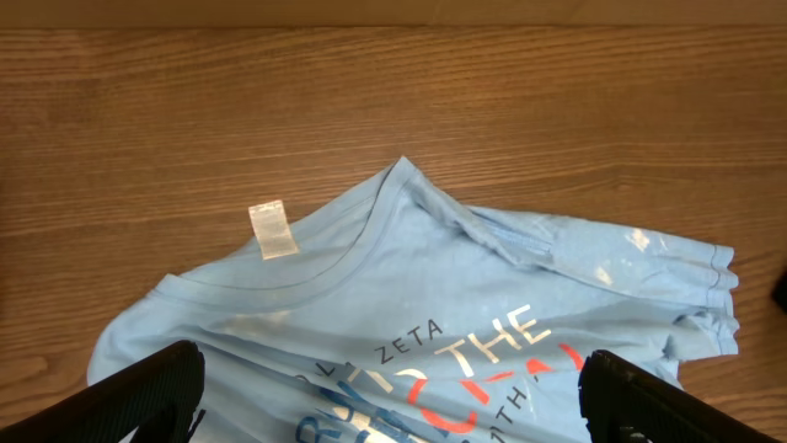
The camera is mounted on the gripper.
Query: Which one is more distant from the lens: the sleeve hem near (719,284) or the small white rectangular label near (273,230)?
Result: sleeve hem
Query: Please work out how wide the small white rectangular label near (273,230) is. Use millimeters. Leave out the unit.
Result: 26
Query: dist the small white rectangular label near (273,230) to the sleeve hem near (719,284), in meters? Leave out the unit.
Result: 0.413
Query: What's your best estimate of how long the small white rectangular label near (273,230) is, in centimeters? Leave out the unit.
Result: 4.5
